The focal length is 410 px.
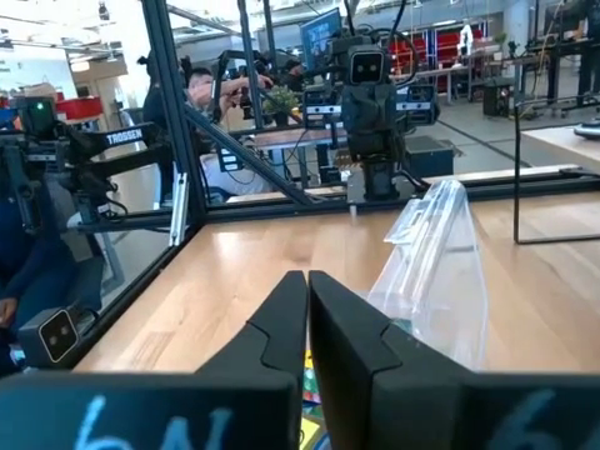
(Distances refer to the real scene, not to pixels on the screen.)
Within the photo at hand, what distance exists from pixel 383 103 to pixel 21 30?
14.991 feet

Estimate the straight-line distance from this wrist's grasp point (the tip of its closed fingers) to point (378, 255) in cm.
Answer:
48.5

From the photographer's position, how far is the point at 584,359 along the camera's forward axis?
352 mm

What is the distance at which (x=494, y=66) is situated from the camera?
197.99 inches

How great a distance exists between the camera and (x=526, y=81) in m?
5.030

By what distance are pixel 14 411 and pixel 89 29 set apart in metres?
4.865

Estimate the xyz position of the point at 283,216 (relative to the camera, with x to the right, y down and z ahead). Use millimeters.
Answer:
(-35, -16, 798)

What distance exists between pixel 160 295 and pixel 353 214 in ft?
1.242

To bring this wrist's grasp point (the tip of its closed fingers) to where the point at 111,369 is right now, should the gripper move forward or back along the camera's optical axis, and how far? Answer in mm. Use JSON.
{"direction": "forward", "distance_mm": 293}

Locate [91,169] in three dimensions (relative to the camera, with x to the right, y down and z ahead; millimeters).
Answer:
(-448, -120, 836)

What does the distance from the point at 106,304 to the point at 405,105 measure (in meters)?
0.505

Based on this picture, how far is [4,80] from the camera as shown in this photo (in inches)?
144.73

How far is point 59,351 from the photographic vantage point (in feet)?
1.323

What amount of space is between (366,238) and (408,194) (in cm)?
17.0

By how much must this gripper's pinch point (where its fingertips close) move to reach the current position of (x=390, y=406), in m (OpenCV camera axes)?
(0.011, 0.007, -0.051)

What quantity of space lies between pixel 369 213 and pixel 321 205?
0.092m

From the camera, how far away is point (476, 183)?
0.784 meters

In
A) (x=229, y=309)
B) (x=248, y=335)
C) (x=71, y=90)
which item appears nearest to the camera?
(x=248, y=335)

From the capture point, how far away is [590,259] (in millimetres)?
506

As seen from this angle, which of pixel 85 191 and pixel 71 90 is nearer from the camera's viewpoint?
pixel 85 191

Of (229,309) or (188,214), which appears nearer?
(229,309)

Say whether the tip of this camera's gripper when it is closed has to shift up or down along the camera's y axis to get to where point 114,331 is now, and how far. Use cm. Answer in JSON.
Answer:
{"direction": "down", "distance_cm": 11.1}

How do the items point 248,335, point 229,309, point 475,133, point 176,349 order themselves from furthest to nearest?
point 475,133, point 229,309, point 176,349, point 248,335

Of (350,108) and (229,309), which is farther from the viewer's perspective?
(350,108)

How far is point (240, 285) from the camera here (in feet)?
1.798

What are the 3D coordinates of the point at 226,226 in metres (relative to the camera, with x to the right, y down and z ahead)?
(-0.145, 0.003, 0.789)

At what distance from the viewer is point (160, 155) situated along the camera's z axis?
956mm
